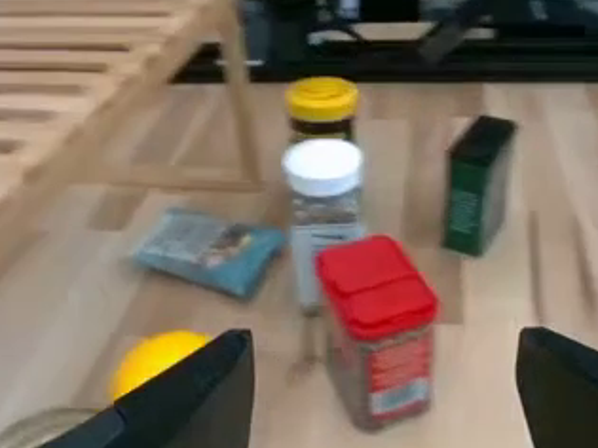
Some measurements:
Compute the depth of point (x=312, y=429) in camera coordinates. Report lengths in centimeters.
About 34.5 cm.
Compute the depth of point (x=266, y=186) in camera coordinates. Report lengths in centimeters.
About 55.1 cm.
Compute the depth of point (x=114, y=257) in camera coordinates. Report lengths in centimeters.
About 49.6 cm.
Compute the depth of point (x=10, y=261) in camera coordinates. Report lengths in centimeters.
About 50.5 cm.
